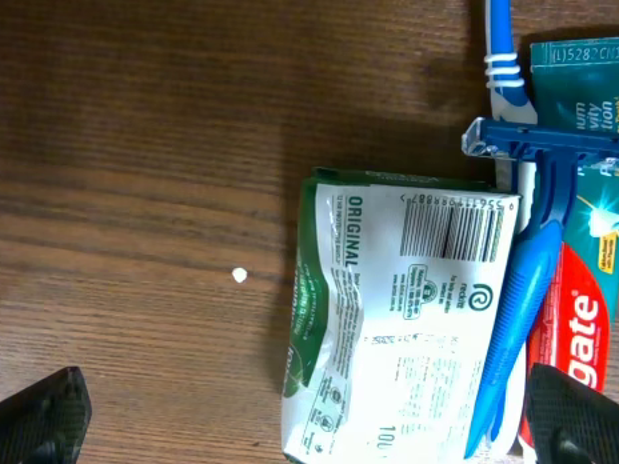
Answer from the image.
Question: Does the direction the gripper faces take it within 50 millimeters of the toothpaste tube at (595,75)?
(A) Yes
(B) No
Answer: B

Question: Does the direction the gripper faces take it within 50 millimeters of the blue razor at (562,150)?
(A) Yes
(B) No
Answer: B

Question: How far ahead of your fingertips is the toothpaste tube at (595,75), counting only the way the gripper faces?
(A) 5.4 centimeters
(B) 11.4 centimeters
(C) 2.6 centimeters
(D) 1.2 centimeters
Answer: A

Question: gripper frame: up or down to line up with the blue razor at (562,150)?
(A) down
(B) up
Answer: B

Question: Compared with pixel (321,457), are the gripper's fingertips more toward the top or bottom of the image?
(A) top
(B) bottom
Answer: A

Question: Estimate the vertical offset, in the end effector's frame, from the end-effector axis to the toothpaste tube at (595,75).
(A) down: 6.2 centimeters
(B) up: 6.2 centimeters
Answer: B

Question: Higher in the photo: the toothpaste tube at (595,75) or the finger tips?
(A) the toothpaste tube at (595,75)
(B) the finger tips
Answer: A

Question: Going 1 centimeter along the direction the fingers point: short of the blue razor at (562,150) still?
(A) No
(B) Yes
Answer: B

